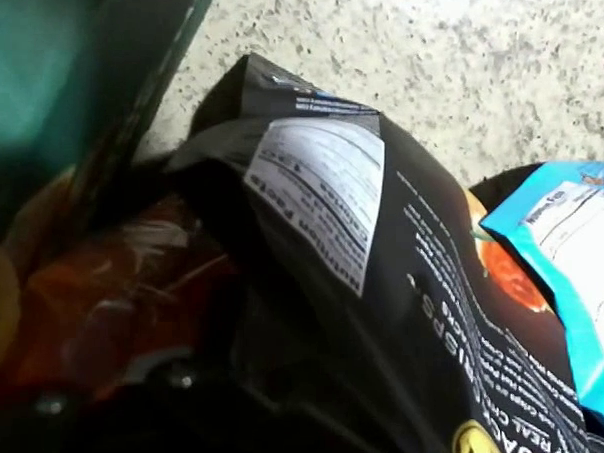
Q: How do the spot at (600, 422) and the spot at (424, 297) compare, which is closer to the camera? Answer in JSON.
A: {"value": "spot at (424, 297)"}
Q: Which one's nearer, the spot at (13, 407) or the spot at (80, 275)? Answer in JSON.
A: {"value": "spot at (13, 407)"}
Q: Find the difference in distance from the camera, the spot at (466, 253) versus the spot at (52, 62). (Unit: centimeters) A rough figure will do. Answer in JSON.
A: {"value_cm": 19}
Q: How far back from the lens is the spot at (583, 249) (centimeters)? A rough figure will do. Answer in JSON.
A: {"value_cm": 36}
